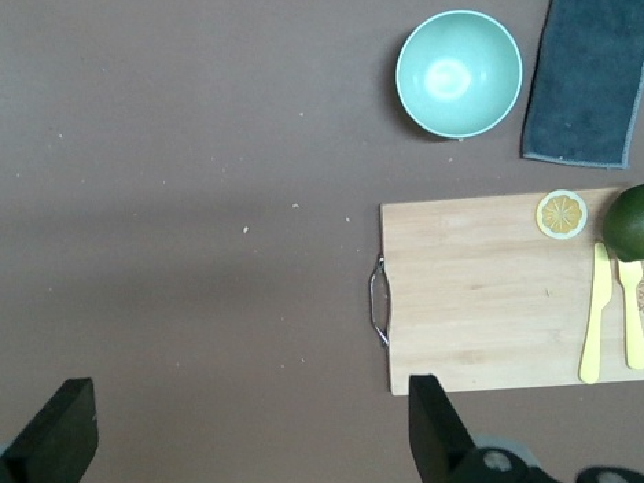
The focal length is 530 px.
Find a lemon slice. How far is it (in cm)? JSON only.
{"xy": [562, 213], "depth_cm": 61.2}
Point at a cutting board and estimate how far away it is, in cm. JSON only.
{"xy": [488, 292], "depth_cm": 62.7}
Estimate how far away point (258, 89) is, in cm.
61.8
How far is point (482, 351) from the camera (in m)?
0.636
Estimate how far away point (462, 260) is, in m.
0.623
